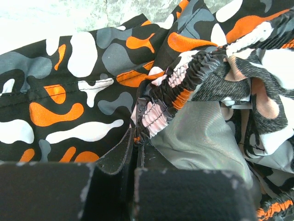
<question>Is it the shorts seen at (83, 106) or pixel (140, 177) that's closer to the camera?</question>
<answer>pixel (140, 177)</answer>
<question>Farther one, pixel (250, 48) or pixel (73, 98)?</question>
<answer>pixel (73, 98)</answer>
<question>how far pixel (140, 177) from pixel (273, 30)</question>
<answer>~11.2 cm</answer>
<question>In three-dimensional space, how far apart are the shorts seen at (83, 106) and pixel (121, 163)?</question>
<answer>~9.7 cm</answer>
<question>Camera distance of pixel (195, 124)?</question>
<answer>~14.9 cm</answer>
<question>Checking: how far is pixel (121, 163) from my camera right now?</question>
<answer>~7.9 cm</answer>
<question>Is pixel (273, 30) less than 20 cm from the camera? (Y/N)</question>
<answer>Y</answer>
